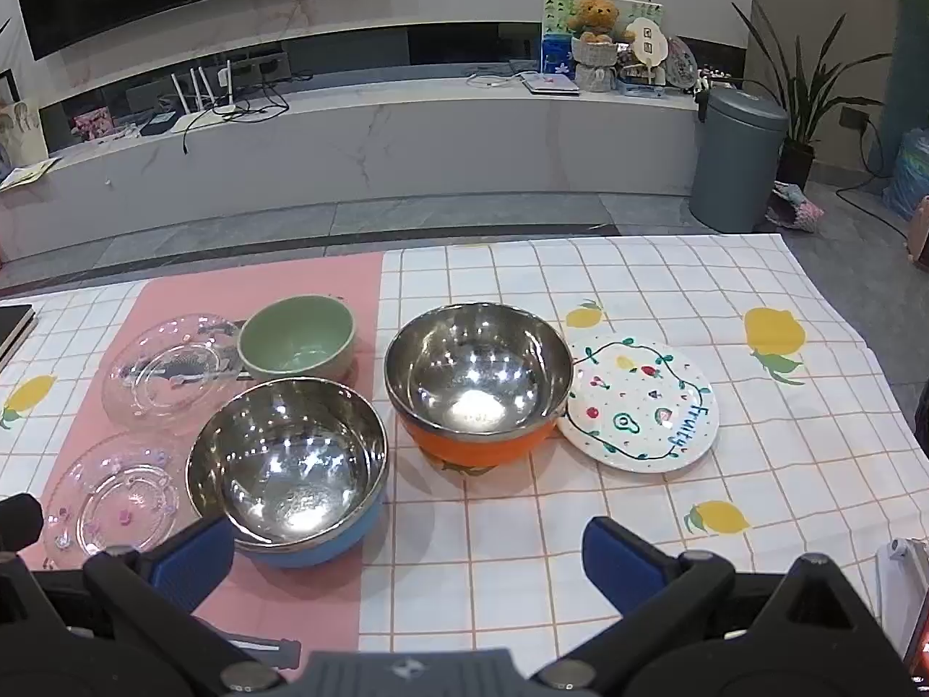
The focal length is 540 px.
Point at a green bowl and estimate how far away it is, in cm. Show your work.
Location: (303, 336)
Edges: (238, 338), (354, 336)
Apparent size = √((354 − 238)² + (338 − 336)²) = 116 px
Real size ≈ 9.8 cm
Distance from the camera = focal length × real size / apparent size = 540 × 9.8 / 116 = 45.6 cm
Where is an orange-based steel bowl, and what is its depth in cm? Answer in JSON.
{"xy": [480, 375], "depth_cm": 39.9}
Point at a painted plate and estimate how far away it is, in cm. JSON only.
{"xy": [641, 408], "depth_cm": 41.0}
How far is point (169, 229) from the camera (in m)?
1.599
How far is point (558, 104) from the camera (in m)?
1.341
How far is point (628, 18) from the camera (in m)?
1.290
